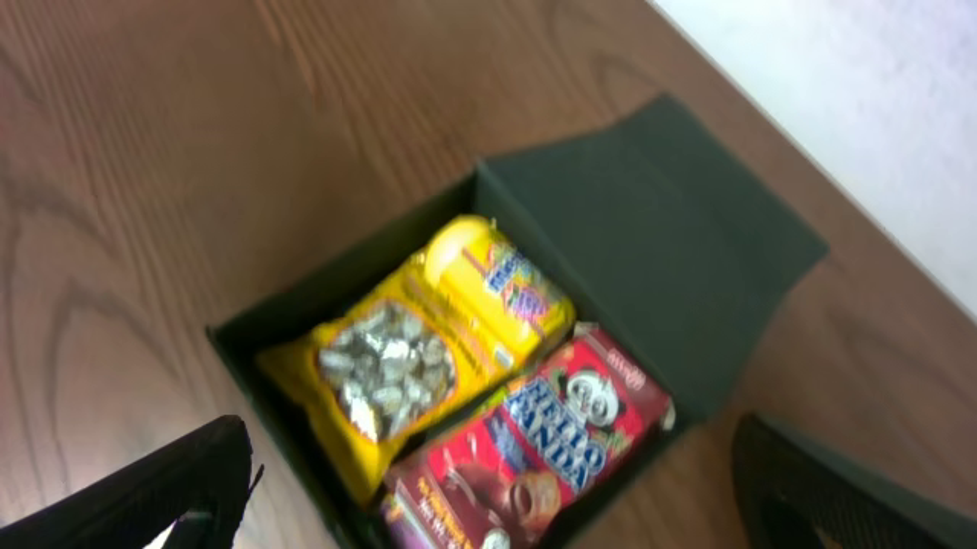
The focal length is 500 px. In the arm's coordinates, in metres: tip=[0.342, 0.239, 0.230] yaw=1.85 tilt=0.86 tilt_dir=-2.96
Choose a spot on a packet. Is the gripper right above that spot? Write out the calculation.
Packet: pixel (483, 488)
Spot straight below the gripper: (446, 479)
Gap right in the image ≈ 0.018 m
Gap up in the image ≈ -0.004 m
Image right, in the arm's axes = (cos(yaw), sin(yaw)) = (cos(1.85), sin(1.85)) = (-0.276, 0.961)
Image up, in the arm's axes = (-sin(yaw), cos(yaw)) = (-0.961, -0.276)
Move = gap right · image right + gap up · image up = 0.018 · (-0.276, 0.961) + (-0.004) · (-0.961, -0.276) = (-0.001, 0.018) m
Target = tip + move = (0.342, 0.239) + (-0.001, 0.018) = (0.341, 0.257) m
Length of the move = √((-0.001)² + 0.018²) = 0.018 m
Lined up (within 0.02 m)? 0.018 < 0.02, so yes
